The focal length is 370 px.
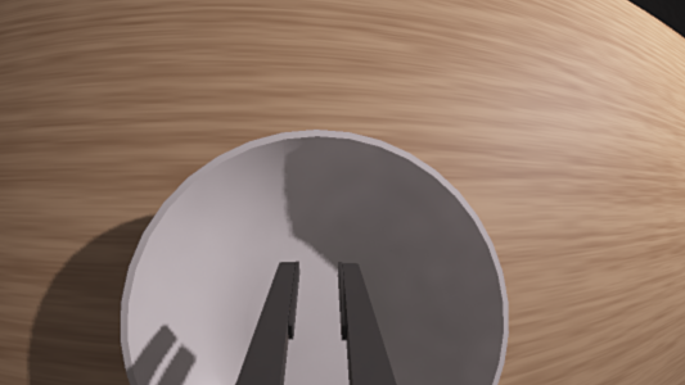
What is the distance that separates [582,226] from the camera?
0.745 feet

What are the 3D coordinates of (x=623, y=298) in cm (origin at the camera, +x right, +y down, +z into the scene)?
(21.6, 7.9, 22.3)

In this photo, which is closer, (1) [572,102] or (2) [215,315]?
(2) [215,315]

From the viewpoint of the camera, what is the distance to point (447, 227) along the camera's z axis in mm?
171

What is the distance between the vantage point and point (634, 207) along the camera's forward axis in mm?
249

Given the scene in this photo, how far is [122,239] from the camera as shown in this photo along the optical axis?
159 mm

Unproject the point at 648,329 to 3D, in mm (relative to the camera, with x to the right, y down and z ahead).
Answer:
(255, 110, 223)

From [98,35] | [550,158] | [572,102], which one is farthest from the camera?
[572,102]

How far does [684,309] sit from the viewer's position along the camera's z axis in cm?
24.2

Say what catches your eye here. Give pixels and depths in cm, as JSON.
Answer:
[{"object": "bowl", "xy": [320, 225], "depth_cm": 17.9}]

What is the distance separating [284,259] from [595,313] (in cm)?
21.6

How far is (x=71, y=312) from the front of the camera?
0.143m

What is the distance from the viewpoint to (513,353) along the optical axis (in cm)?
19.0

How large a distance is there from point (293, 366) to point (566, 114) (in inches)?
10.19

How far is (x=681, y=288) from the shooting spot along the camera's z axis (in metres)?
0.247

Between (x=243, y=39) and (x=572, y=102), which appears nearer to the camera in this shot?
(x=243, y=39)

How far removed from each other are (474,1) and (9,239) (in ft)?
1.166

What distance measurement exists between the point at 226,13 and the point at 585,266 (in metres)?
0.289
